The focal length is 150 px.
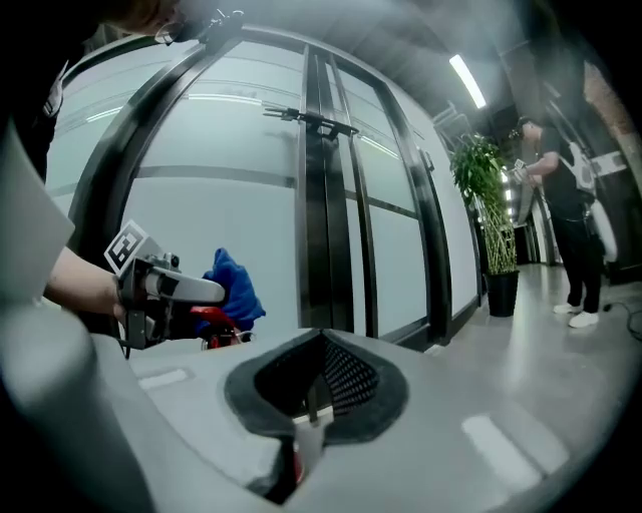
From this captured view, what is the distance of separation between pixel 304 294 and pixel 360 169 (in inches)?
20.56

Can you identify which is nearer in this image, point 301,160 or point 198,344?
point 198,344

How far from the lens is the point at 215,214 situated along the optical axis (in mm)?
387

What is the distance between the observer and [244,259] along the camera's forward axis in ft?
1.350

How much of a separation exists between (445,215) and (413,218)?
481 mm

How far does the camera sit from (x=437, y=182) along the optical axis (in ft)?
3.479

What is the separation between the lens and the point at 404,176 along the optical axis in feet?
2.943

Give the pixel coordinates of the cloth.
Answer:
[232, 285]

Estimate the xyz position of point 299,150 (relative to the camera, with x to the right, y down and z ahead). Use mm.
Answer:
(-79, -352, 448)

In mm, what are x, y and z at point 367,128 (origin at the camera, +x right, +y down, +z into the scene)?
(299, -842, 812)

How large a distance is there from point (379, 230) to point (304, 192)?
420 millimetres

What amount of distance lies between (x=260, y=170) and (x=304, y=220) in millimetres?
266

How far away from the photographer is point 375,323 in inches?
18.86

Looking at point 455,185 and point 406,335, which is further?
point 455,185

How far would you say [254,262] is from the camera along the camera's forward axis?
16.66 inches

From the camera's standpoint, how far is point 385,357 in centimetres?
7.2

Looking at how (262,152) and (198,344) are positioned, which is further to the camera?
(262,152)

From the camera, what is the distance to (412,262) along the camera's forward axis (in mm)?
783
